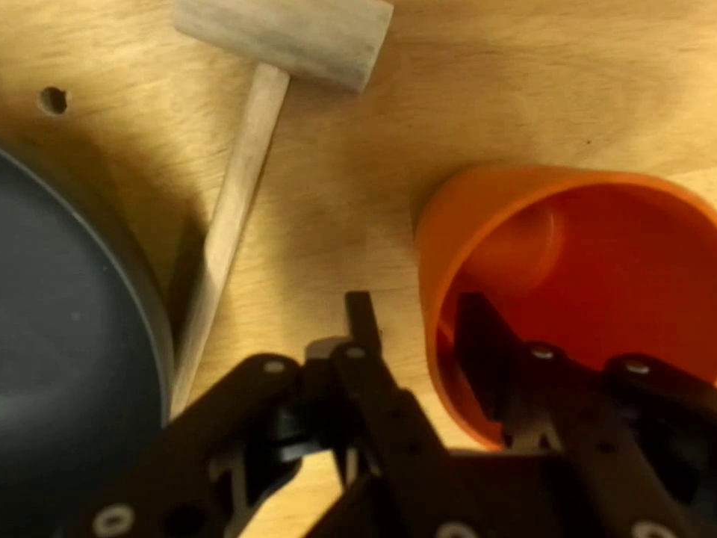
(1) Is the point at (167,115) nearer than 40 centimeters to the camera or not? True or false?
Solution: True
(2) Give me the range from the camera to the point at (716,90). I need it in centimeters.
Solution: 20.1 centimeters
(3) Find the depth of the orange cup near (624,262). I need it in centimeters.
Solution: 17.7 centimeters
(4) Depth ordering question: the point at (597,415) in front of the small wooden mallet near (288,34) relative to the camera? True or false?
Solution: True
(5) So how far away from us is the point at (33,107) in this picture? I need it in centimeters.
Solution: 18.7 centimeters
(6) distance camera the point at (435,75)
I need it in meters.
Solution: 0.193 meters
